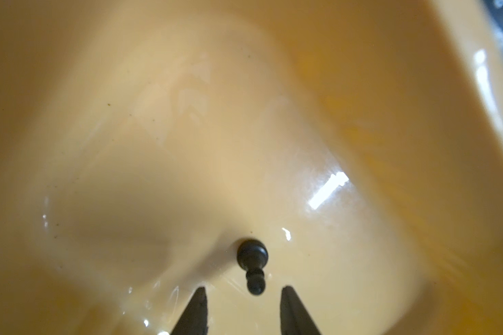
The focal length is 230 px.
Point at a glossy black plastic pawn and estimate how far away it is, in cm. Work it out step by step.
Location: (253, 253)
Endpoints: (249, 291), (254, 239)
Span in the image = √((254 - 249)² + (291 - 239)²) = 52 px
Physical span ≈ 2.4 cm
Depth = focal length · physical span / span in the image = 230 · 2.4 / 52 = 10.6 cm
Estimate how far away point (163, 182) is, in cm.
10.6
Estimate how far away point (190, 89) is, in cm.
9.6
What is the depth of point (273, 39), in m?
0.09
